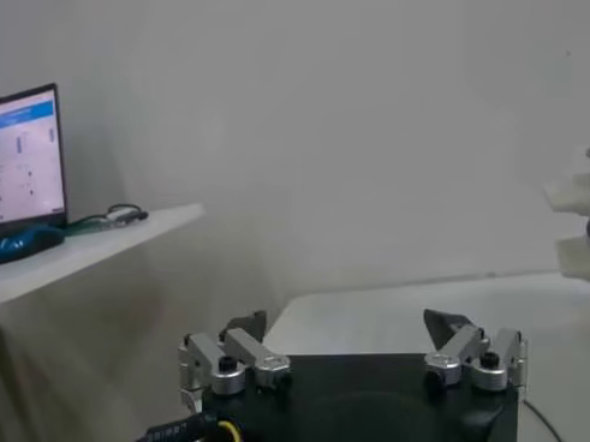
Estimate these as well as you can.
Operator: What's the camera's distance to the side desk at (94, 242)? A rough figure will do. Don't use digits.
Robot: Forty-nine centimetres
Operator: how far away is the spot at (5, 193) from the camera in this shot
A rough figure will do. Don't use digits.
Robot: Seventy-five centimetres
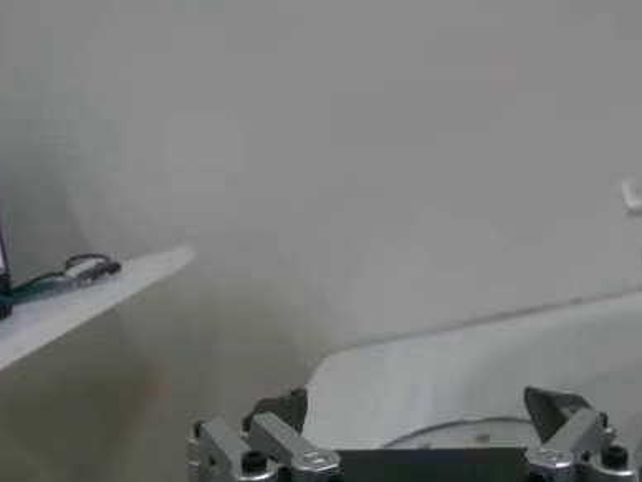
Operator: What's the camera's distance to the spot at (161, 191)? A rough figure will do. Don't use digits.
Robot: Eighty centimetres
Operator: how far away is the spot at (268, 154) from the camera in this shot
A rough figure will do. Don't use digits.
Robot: Seventy-four centimetres
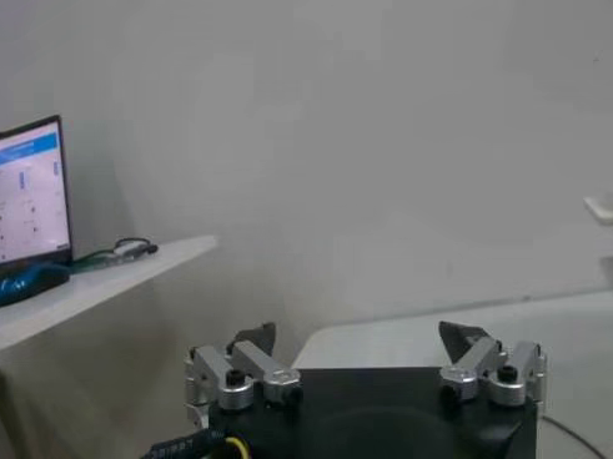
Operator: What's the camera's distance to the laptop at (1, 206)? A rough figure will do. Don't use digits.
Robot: Seventy-four centimetres
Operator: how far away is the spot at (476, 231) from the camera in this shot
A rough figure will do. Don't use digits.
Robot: Sixty-one centimetres
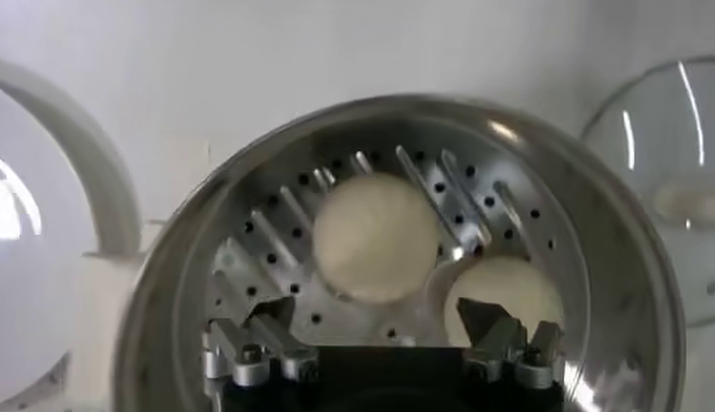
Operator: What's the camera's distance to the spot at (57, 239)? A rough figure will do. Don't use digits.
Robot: Thirty-nine centimetres
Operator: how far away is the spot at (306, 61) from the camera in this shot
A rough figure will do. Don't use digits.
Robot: Forty centimetres
